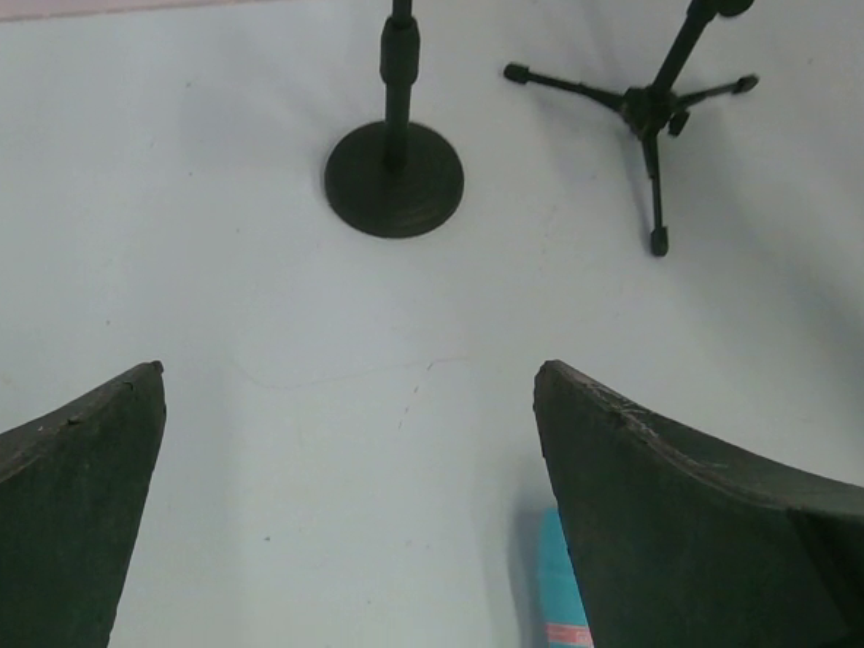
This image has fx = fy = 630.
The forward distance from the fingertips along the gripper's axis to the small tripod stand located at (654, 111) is 34.2 centimetres.
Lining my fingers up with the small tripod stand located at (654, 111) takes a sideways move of 23.4 centimetres to the right.
